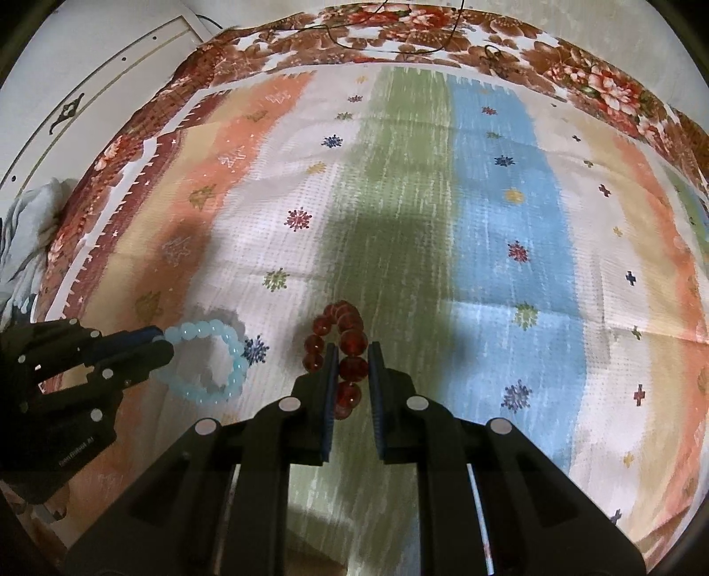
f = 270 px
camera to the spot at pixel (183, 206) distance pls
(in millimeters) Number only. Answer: 262
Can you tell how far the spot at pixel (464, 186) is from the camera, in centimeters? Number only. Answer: 22.7
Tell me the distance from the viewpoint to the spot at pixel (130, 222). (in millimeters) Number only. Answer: 273
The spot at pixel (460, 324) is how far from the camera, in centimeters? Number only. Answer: 17.7
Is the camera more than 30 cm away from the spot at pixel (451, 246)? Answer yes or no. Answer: no
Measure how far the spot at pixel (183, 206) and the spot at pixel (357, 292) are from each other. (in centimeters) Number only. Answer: 23.4
